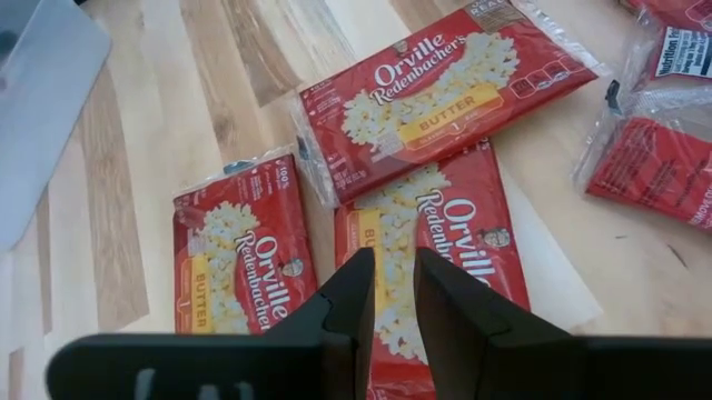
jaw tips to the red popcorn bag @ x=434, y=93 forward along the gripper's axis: 13.9 cm
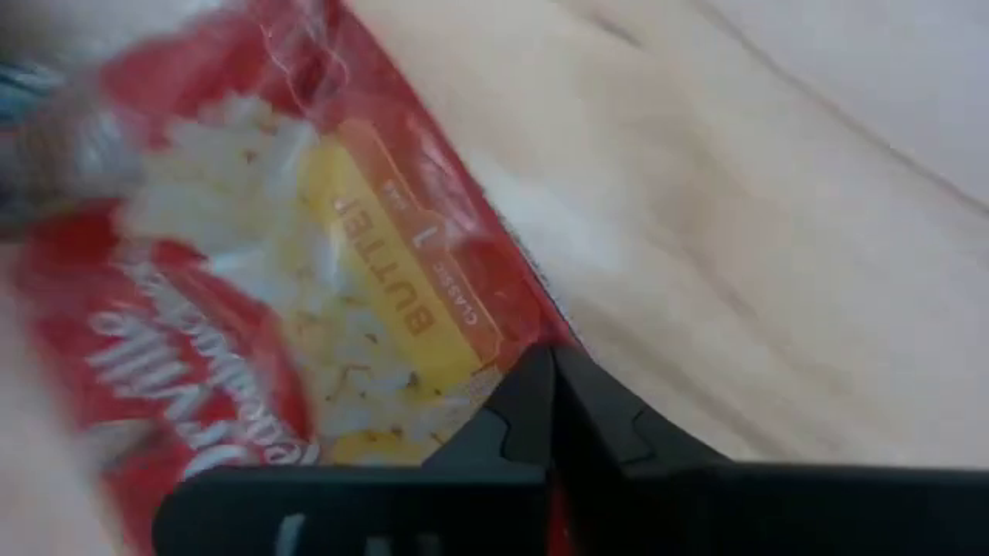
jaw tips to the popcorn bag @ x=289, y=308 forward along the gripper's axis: 1.6 cm
